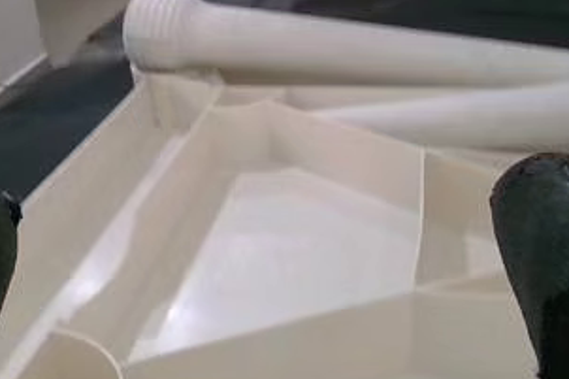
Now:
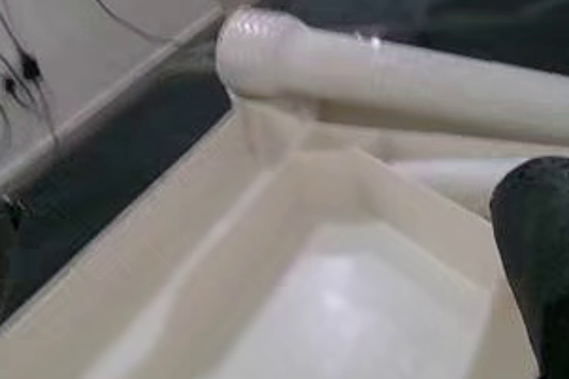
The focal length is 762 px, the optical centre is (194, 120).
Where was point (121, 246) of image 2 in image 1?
[74, 183]
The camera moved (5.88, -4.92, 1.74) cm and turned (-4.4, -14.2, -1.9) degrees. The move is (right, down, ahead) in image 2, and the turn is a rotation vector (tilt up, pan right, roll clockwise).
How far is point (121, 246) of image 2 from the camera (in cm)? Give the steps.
In image 1: (74, 183)
Lens distortion: small
With the camera's turn undone = (74, 183) rotated by (4.4, 14.2, 1.9) degrees = (263, 123)
Shift in x = 263 - 121 = 142 px
Pixels from centre = 263 - 194 = 69 px
Depth = (focal length * move right - pixels from centre * move ahead) / shift = (762 * 5.88 - 69 * 1.74) / 142 = (4480.56 - 120.06) / 142 = 4360.5 / 142 = 30.7 cm
